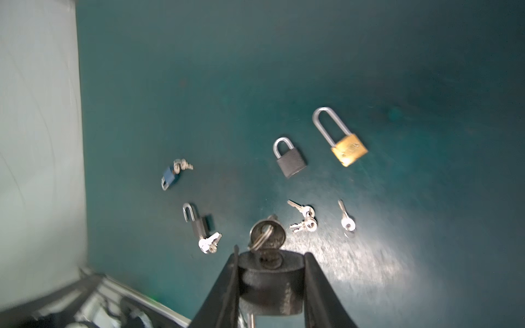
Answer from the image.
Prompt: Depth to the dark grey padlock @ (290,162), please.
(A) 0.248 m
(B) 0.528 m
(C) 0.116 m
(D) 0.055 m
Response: A

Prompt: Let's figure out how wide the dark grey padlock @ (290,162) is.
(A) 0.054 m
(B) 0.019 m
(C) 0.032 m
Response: C

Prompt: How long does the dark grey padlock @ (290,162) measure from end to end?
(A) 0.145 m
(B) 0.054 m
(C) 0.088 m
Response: B

